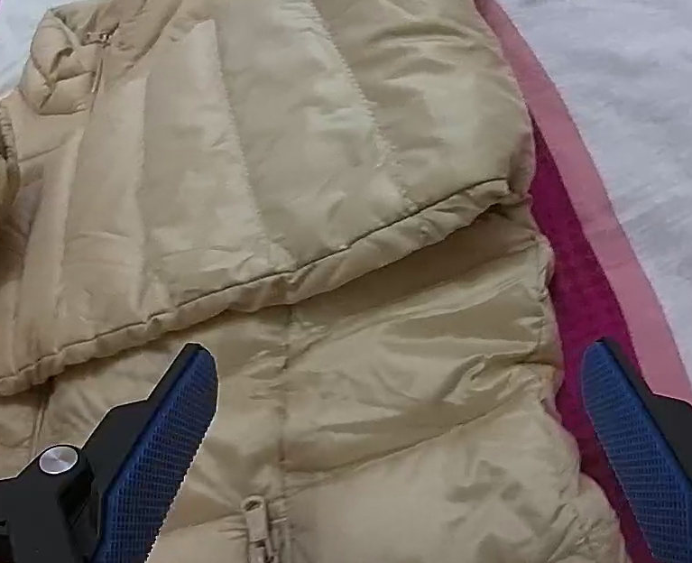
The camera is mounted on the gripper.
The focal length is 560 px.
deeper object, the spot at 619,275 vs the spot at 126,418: the spot at 619,275
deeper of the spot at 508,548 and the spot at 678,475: the spot at 508,548
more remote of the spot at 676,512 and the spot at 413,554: the spot at 413,554
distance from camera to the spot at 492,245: 6.1 inches
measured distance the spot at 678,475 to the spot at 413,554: 3.1 inches
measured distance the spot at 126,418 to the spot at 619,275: 5.6 inches
